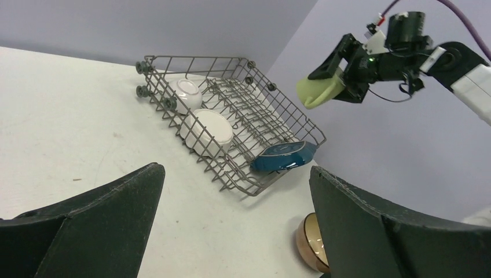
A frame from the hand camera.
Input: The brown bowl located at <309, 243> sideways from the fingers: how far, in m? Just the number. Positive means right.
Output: 0.142
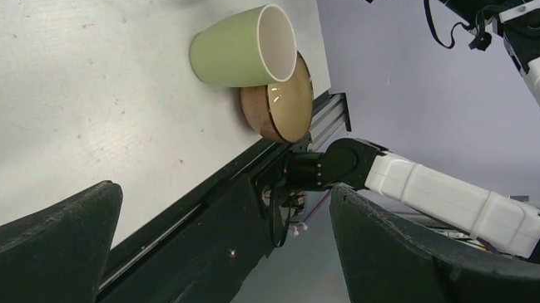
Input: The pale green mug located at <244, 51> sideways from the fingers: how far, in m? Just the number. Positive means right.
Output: 0.011
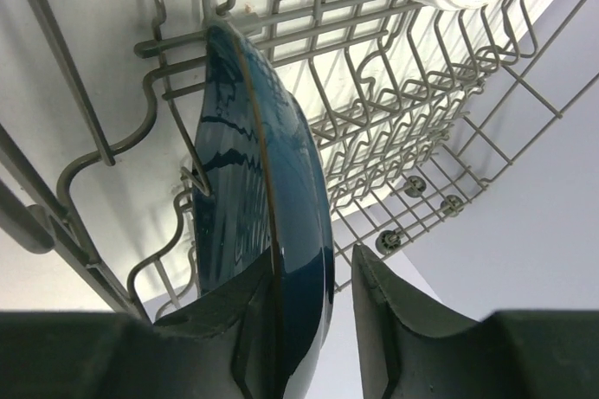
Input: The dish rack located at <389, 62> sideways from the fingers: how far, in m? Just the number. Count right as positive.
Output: 0.051
